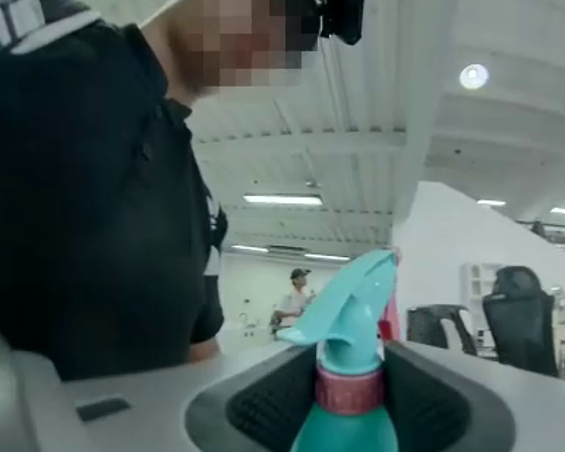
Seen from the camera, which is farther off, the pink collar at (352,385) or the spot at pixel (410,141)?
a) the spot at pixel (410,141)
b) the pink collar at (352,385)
a) the spot at pixel (410,141)
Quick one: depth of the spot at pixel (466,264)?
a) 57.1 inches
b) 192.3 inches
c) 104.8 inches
c) 104.8 inches
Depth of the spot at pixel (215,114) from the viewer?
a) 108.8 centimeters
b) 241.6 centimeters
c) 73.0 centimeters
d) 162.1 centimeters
b) 241.6 centimeters
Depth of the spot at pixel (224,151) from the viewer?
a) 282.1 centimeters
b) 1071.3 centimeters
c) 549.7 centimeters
a) 282.1 centimeters
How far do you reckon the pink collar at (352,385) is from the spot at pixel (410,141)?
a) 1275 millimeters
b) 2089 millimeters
b) 2089 millimeters
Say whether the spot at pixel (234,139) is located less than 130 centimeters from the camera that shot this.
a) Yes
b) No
b) No
